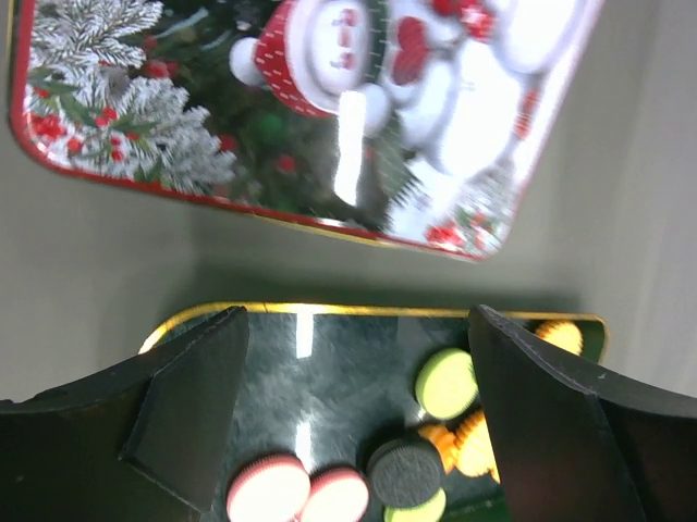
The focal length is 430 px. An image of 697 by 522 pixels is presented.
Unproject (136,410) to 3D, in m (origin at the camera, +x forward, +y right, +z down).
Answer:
(0.076, -0.039, 0.027)

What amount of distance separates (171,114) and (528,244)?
22.2 cm

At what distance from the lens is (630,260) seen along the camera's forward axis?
0.337 meters

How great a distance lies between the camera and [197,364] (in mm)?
104

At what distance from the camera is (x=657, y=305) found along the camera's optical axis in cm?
37.8

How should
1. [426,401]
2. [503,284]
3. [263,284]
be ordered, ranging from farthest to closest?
[503,284], [426,401], [263,284]

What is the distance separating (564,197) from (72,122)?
27.2 centimetres

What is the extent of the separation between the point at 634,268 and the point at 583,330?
0.081 m

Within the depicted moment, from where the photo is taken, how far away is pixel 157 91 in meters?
0.151

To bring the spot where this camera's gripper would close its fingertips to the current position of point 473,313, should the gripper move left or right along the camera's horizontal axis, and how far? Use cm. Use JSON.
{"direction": "right", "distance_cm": 3.9}

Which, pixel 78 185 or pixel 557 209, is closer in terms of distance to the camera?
pixel 78 185

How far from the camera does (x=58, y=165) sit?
149mm

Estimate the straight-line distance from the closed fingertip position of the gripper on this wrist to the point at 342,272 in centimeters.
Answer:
7.0

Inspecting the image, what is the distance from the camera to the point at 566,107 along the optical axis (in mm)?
256

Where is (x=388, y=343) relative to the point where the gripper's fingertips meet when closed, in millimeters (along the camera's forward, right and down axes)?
(92, 18, 27)

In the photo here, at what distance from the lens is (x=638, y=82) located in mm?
279

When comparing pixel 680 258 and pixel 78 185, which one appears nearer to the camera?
pixel 78 185

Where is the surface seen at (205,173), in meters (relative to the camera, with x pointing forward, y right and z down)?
(0.166, -0.058, -0.035)

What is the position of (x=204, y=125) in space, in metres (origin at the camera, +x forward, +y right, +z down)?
(0.159, -0.056, -0.051)

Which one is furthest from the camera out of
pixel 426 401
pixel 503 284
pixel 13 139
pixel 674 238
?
pixel 674 238

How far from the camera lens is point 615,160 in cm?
29.3

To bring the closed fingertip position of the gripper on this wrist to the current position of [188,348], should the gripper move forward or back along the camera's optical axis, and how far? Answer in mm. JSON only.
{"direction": "back", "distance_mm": 46}

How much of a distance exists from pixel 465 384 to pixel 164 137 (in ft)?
0.709

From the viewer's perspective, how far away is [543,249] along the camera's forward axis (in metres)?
0.285

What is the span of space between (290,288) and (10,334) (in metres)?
0.111

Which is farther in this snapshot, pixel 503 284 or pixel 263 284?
pixel 503 284

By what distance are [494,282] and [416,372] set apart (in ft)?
0.252
